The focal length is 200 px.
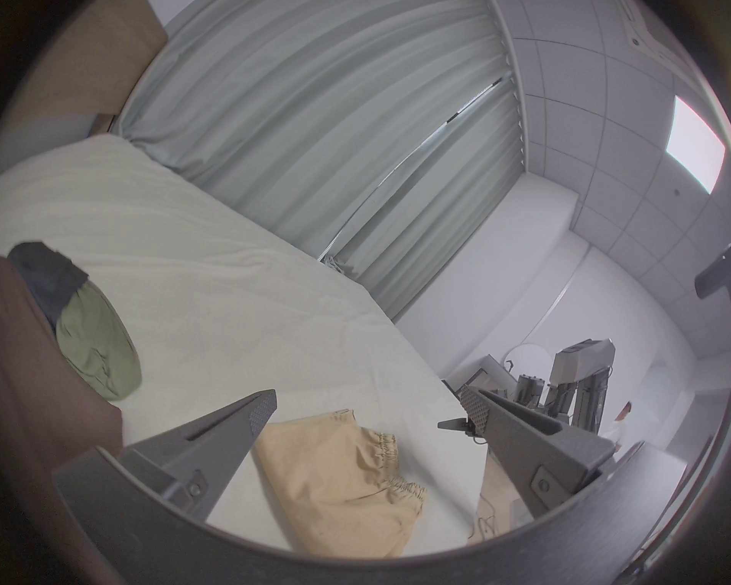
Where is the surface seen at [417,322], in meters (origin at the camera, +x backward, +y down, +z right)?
(-2.245, 0.342, 0.598)

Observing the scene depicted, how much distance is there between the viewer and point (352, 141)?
959 millimetres

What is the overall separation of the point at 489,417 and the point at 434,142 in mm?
1654

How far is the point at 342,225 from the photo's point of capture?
131.5cm

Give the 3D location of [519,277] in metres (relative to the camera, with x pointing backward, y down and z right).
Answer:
(-1.809, -0.158, 1.652)

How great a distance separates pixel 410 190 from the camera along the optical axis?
4.404 ft

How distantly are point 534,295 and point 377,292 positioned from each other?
2.106 meters

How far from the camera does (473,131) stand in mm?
1221

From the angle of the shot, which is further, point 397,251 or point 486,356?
point 486,356

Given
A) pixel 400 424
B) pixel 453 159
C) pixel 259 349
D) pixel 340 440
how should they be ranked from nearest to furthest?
pixel 340 440 → pixel 259 349 → pixel 400 424 → pixel 453 159

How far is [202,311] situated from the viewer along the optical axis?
12.12 inches

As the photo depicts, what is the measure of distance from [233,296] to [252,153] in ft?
2.674

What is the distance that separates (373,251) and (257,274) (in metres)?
1.127

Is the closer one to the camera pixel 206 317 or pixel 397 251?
pixel 206 317

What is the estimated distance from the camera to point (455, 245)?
83.32 inches

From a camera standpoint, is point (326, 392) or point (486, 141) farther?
point (486, 141)

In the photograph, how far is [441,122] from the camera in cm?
109.3

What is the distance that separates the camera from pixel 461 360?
2231 mm

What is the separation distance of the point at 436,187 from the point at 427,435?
1627 millimetres

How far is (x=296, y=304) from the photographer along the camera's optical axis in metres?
0.626

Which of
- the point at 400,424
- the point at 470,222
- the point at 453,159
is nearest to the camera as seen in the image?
the point at 400,424

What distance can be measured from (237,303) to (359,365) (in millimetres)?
387

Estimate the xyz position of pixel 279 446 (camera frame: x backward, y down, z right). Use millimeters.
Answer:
(-204, 200, -111)
